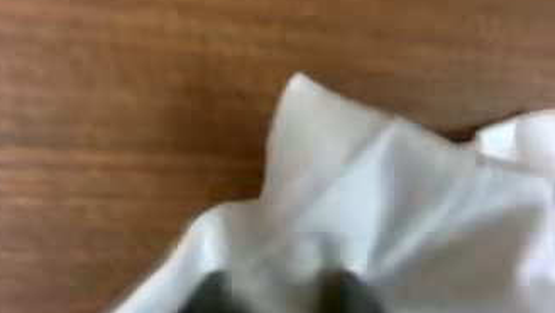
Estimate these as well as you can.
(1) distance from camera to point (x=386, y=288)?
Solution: 10.7 cm.
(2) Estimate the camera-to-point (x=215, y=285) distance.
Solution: 8.9 cm.
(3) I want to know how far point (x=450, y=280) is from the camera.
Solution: 11.1 cm.
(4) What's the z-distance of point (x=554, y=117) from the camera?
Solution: 13.0 cm.
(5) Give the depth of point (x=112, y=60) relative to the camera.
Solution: 10.2 cm.
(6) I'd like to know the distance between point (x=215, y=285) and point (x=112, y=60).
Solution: 4.6 cm.
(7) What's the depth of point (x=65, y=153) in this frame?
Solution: 10.0 cm.
